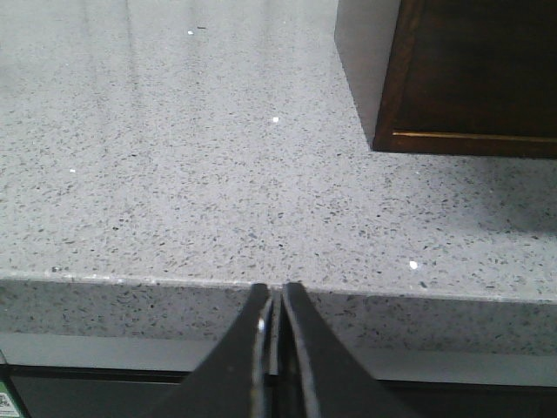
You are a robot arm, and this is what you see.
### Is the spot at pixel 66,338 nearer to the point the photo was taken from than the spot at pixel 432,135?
Yep

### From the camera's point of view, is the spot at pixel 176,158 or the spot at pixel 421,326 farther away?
spot at pixel 176,158

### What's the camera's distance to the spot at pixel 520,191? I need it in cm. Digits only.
24.5

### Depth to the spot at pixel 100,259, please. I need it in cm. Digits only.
19.1

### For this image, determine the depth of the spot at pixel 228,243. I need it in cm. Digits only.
20.2

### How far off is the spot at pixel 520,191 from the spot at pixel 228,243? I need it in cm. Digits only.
16.8

